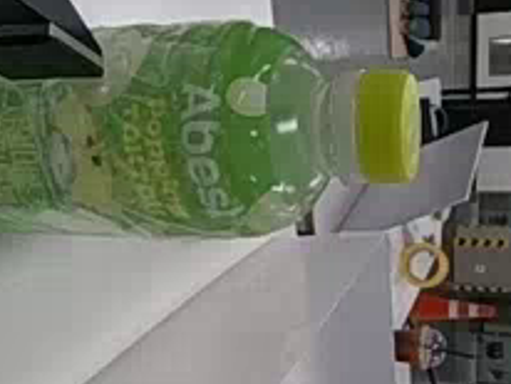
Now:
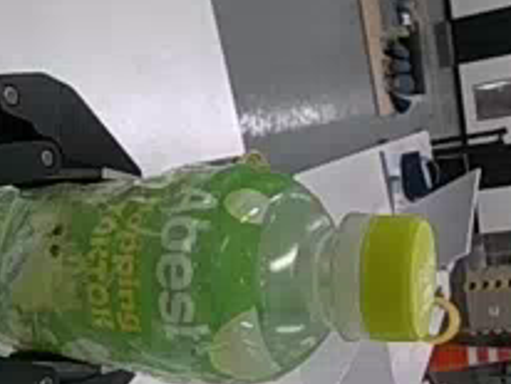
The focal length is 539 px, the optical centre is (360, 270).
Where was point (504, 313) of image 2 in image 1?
[489, 272]
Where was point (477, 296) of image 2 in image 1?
[465, 252]
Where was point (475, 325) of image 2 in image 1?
[459, 280]
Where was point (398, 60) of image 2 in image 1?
[416, 1]
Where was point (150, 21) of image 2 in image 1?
out of view
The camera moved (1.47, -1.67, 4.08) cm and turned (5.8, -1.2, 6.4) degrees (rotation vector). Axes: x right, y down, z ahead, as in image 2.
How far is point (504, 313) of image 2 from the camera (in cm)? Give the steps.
Same point in image 1: (489, 272)
Lens distortion: small
Without the rotation = (489, 272) rotated by (-5.8, 1.2, -6.4) degrees = (504, 312)
Shift in y = 312 − 313 = -1 px, too small to triangulate
Depth ≈ 822.6 cm
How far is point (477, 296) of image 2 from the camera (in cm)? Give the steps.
Same point in image 1: (465, 252)
Lens distortion: small
Without the rotation = (465, 252) rotated by (-5.8, 1.2, -6.4) degrees = (477, 294)
Shift in y = 294 − 296 = -2 px, too small to triangulate
Depth ≈ 822.5 cm
